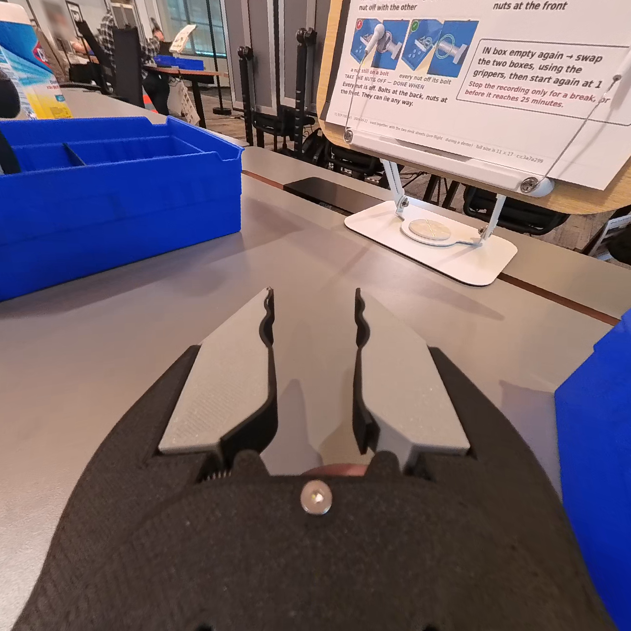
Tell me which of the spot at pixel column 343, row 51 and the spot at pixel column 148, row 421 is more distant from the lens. I'd go with the spot at pixel column 343, row 51.
